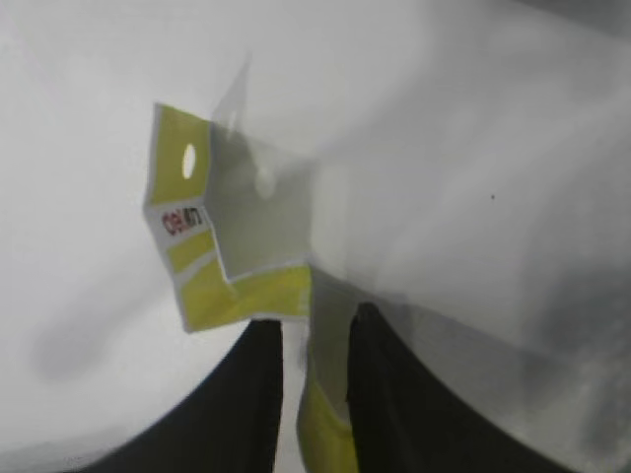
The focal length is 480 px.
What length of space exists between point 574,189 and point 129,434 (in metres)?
0.14

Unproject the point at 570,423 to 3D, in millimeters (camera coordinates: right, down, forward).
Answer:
(70, 56, 134)

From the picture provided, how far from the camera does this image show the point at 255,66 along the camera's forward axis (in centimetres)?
12.5

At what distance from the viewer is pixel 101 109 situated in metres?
0.13

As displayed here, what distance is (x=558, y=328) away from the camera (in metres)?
0.13

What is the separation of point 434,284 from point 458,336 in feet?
0.05

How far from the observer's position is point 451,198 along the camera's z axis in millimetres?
128

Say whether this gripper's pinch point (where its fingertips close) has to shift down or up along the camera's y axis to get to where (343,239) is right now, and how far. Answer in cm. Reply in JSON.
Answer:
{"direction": "up", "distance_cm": 2.0}

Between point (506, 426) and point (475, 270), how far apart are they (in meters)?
0.04

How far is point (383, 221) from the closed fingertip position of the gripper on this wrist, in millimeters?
32

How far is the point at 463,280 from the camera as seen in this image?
131 mm

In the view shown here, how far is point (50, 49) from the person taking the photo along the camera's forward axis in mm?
126

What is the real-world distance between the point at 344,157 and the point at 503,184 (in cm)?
4.2

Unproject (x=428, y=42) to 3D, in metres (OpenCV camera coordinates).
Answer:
(0.028, -0.044, 0.123)

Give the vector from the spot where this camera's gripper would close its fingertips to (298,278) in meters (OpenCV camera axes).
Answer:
(-0.004, -0.009, 0.010)

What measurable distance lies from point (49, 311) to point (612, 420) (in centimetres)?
15.8

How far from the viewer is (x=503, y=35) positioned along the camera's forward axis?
0.12 meters

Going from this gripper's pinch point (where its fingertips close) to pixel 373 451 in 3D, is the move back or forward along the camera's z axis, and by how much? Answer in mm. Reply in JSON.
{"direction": "back", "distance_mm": 32}

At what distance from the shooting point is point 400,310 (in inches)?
5.21

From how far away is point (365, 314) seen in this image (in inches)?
4.28

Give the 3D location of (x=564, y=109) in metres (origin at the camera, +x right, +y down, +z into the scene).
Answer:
(0.063, -0.028, 0.124)

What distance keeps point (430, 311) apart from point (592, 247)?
4.5 cm
